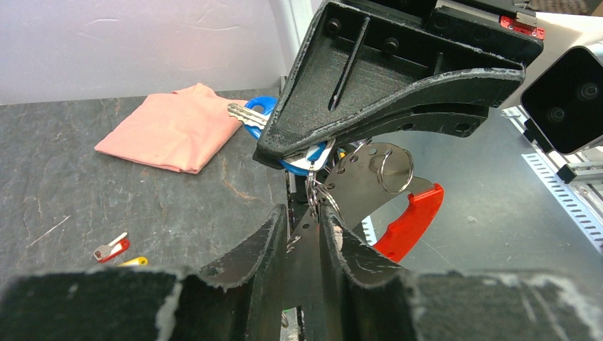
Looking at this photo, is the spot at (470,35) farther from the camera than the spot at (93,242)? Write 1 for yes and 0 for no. 0
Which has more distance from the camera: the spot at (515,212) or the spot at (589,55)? spot at (515,212)
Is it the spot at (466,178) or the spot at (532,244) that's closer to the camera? spot at (532,244)
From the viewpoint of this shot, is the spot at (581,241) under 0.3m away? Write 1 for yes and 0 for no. 0
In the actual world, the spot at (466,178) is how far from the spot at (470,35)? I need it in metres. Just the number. 0.491
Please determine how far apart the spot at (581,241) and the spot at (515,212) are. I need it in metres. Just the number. 0.098
